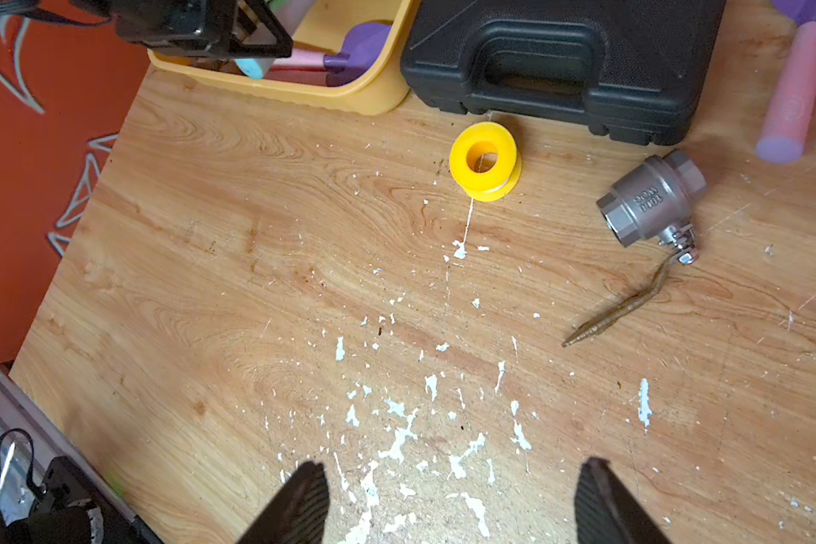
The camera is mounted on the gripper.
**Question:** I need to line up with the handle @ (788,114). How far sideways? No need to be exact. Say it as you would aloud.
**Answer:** right by twenty-one centimetres

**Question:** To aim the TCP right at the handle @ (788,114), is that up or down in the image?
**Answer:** up

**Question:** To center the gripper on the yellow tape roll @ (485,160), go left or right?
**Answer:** right

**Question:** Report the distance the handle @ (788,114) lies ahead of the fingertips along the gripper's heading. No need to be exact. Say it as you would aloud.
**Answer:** twenty-two centimetres

